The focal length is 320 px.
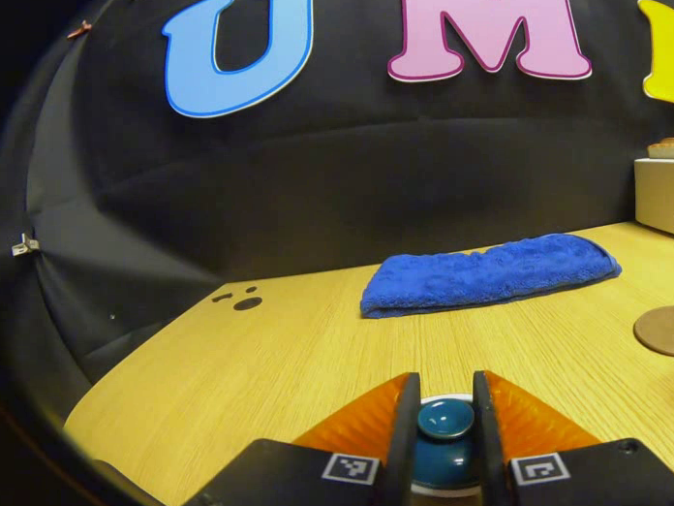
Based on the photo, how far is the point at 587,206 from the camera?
16.56 inches

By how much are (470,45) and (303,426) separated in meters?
0.566

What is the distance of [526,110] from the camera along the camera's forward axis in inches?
14.72

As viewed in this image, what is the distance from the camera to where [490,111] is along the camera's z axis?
0.389 meters

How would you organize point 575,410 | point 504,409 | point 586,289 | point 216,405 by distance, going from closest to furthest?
1. point 504,409
2. point 575,410
3. point 216,405
4. point 586,289

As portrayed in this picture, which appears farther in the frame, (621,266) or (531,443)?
(621,266)

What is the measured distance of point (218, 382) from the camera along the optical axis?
28.4cm

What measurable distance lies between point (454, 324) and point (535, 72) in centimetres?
45.0

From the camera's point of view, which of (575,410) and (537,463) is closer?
(537,463)

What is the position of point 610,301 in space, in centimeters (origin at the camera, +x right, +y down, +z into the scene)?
(28.5, 6.7, 23.3)

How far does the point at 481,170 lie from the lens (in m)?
0.436

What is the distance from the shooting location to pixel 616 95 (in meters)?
0.308

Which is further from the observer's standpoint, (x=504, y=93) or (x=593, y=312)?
(x=504, y=93)

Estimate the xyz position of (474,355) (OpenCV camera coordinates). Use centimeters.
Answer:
(11.4, 10.5, 24.0)

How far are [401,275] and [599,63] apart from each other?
54.6 centimetres

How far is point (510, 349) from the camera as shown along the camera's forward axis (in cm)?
22.9

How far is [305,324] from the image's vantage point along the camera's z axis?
39.1 centimetres

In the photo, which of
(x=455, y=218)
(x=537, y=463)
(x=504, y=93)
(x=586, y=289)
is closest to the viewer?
(x=537, y=463)

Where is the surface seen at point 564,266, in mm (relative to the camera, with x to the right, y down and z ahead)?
(278, 22, 310)

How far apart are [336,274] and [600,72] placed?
0.638m

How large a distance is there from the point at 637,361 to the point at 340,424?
0.749ft

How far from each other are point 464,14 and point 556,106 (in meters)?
0.236

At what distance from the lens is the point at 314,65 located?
403 mm
